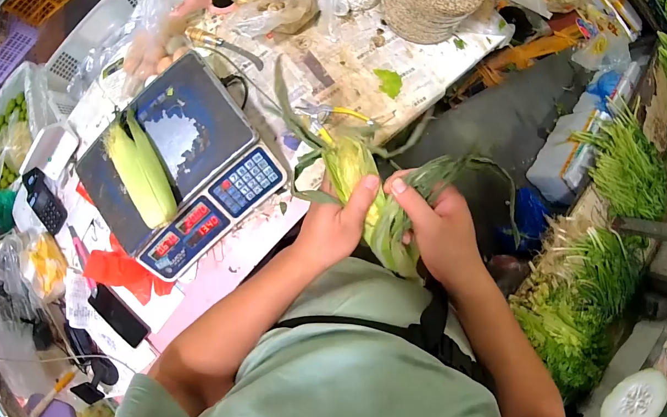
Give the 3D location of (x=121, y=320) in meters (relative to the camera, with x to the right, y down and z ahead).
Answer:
(-0.493, 0.227, 0.627)

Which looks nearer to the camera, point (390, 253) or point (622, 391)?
point (390, 253)

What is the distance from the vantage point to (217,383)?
13.00 inches

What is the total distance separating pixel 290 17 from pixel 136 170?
380 mm

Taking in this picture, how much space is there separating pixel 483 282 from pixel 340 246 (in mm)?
164

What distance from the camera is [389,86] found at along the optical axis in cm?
67.9

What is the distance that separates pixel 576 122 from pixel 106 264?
2.060m

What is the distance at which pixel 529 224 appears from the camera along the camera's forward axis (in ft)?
4.709

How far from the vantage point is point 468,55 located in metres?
0.690

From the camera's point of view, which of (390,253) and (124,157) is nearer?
(390,253)

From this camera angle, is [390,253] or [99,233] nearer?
[390,253]

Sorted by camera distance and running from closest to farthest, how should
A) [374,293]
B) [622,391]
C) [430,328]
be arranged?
[430,328] < [374,293] < [622,391]

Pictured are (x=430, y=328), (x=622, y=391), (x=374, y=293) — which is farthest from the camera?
(x=622, y=391)

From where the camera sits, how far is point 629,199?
0.955 meters

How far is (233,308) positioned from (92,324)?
0.549 metres

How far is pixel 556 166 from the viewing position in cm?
131.9

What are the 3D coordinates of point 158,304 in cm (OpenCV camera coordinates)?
(-38.5, 19.0, 64.1)

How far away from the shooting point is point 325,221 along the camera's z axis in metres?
0.380

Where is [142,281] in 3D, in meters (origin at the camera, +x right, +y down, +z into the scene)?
(-0.413, 0.138, 0.627)

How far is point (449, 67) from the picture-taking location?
2.243 ft

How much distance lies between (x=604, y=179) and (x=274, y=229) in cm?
116.0

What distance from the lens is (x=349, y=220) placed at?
36.7cm

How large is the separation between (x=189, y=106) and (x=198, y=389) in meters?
0.451
